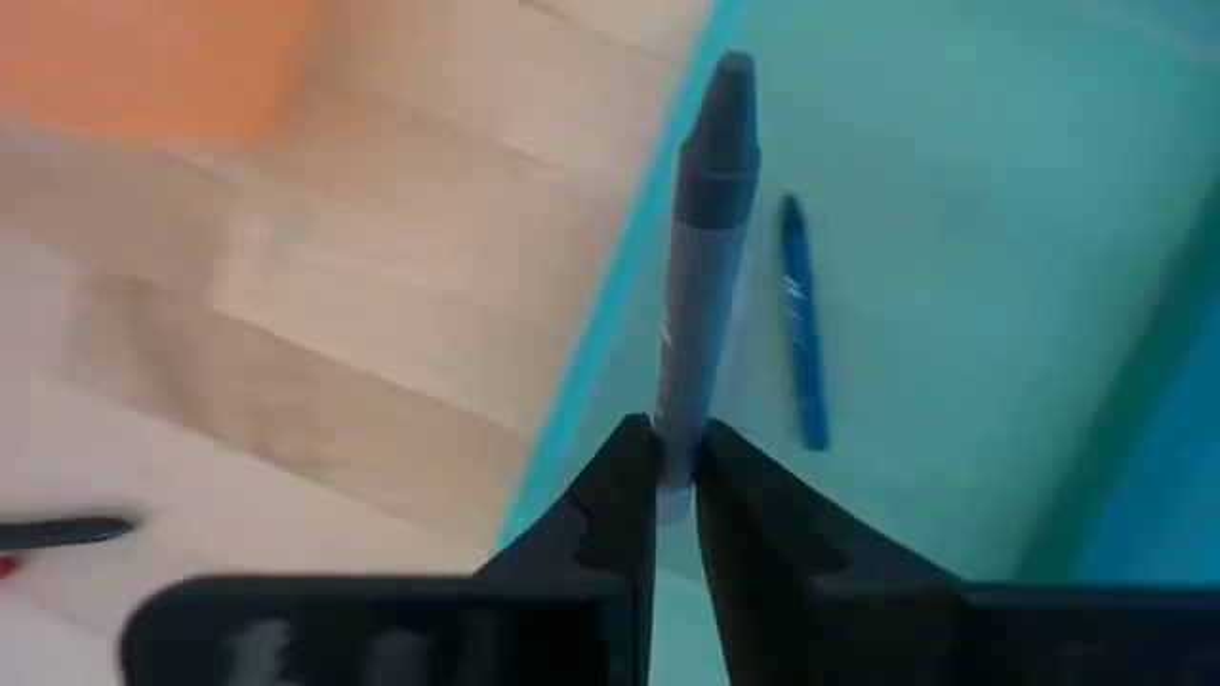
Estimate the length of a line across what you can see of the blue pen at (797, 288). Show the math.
Physical span ≈ 9.1 cm
Edge pixels: (788, 195), (815, 448)
Span in the image = √((815 - 788)² + (448 - 195)²) = 254 px
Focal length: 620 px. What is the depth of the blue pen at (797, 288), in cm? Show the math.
Distance = focal length · physical span / span in the image = 620 · 9.1 / 254 = 22.2 cm
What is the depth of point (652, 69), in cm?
22.0
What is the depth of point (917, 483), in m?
0.222
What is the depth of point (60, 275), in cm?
23.2
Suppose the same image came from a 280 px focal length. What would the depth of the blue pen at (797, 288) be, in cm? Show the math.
Distance = focal length · physical span / span in the image = 280 · 9.1 / 254 = 10.0 cm
